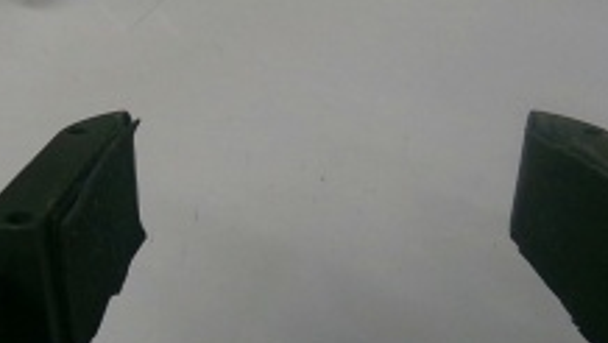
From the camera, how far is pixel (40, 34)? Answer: 0.227 metres.
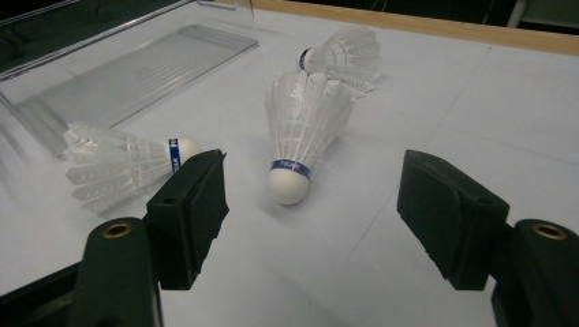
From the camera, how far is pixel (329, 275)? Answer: 0.153 metres.
